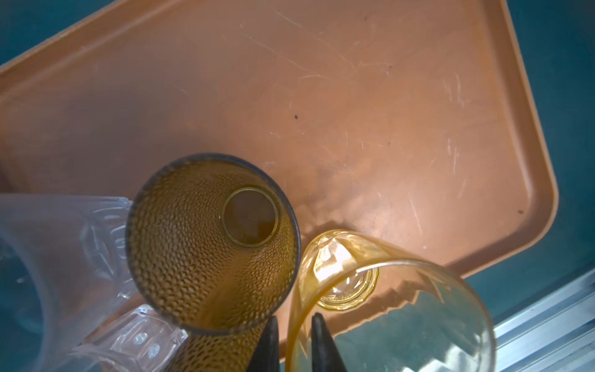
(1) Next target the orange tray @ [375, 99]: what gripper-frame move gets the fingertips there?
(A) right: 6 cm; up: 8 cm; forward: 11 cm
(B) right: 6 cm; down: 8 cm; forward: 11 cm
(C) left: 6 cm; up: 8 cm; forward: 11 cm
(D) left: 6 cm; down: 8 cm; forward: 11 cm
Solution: (A) right: 6 cm; up: 8 cm; forward: 11 cm
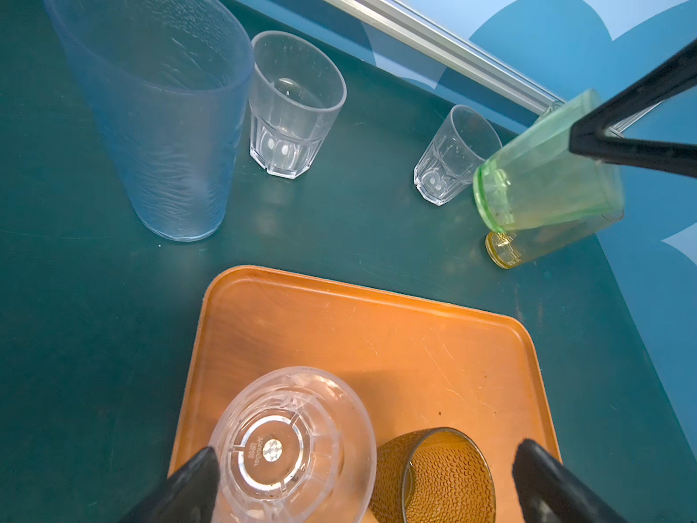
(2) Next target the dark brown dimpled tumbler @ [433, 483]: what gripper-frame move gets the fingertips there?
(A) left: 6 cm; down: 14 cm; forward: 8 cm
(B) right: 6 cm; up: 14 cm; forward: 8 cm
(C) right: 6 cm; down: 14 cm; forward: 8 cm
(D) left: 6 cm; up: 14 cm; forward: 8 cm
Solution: (C) right: 6 cm; down: 14 cm; forward: 8 cm
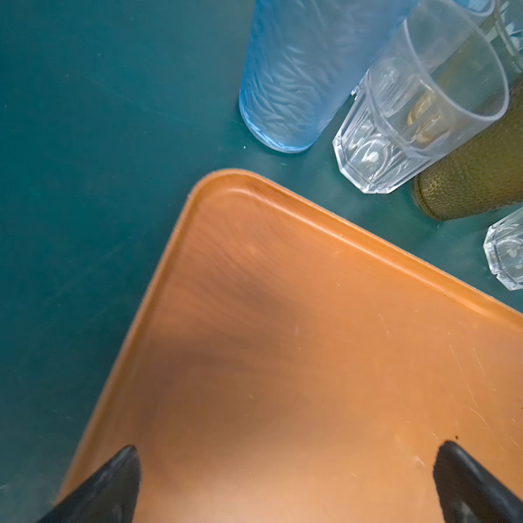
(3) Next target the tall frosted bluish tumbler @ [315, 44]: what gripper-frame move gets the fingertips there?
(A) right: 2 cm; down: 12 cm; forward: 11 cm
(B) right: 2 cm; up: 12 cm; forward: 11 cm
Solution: (B) right: 2 cm; up: 12 cm; forward: 11 cm
